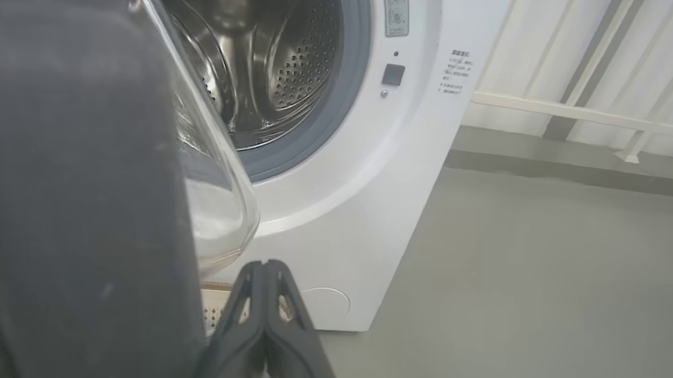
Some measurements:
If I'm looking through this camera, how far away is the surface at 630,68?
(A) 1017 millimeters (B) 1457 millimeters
B
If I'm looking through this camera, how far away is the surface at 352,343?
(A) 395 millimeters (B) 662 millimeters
B
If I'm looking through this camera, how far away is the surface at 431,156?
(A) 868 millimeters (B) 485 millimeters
B
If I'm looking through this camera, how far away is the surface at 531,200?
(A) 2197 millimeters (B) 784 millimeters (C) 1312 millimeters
C
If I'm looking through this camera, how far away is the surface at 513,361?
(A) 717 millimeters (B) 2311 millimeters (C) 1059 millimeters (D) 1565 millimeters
A
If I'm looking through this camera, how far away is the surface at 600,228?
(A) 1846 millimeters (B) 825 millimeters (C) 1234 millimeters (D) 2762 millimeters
C
